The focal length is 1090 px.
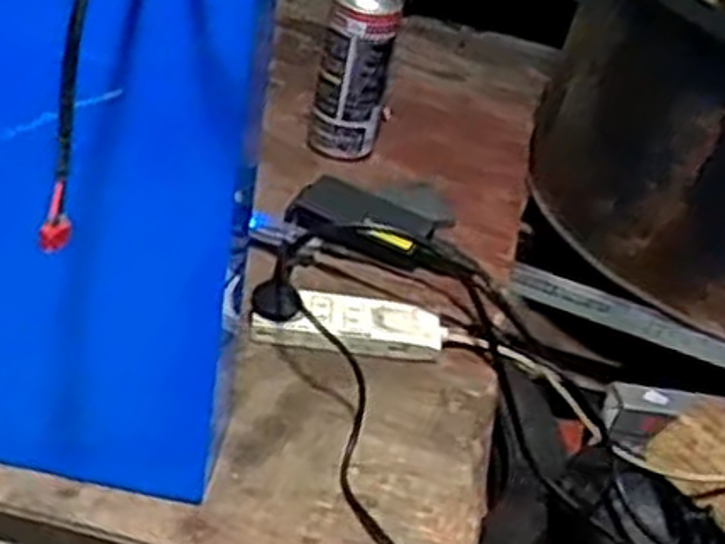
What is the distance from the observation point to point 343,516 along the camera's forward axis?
69.1cm

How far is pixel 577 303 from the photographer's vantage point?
4.010 ft

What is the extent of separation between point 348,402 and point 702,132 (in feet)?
1.824

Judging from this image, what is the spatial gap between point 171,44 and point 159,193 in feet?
0.371

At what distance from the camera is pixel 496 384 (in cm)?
82.8

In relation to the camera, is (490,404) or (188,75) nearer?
(188,75)

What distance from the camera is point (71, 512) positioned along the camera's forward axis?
2.169 ft

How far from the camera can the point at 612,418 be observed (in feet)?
3.846

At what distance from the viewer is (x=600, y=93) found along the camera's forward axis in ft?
3.944

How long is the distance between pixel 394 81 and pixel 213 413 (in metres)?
0.535

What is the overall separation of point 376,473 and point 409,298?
0.195 meters

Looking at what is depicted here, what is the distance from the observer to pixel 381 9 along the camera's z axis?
94.8 cm

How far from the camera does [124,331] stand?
68.2 centimetres

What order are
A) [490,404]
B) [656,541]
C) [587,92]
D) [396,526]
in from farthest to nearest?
[587,92] → [656,541] → [490,404] → [396,526]

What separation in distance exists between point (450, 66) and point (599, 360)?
0.413 metres

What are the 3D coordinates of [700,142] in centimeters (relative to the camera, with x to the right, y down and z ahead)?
(35.0, -13.4, 113.3)

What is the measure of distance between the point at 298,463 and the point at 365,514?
5.9cm

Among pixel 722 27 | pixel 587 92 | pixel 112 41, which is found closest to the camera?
pixel 112 41

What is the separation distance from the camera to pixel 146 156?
0.583 metres

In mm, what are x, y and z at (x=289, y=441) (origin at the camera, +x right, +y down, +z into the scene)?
(-49, 115, 736)

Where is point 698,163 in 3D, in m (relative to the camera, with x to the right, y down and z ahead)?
(0.352, -0.114, 1.144)

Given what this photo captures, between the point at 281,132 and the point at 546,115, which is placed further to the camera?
the point at 546,115

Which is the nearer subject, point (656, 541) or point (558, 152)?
point (656, 541)
